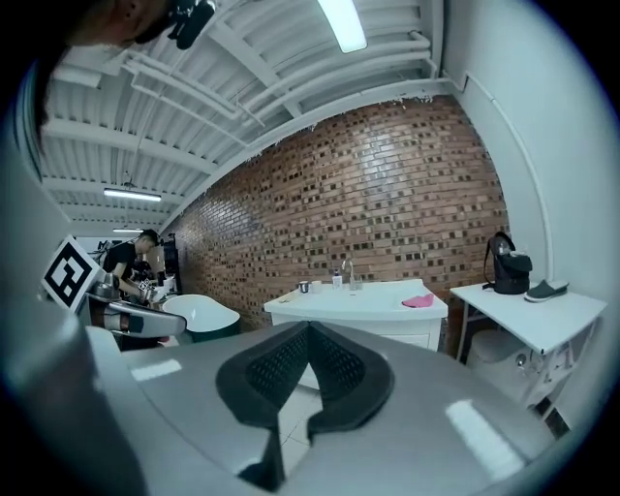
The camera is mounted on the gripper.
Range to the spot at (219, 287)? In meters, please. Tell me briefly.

Along the camera's viewing axis, the spot at (219, 287) is 1.918 m out.

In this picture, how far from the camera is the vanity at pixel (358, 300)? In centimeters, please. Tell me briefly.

The distance between the lens and the vanity at pixel (358, 300) is 85.8 cm.

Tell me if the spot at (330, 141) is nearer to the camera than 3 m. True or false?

true

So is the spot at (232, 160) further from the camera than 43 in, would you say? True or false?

true

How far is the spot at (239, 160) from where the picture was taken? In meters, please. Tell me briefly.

From where the picture was taken, the spot at (239, 160) is about 1.737 m away.

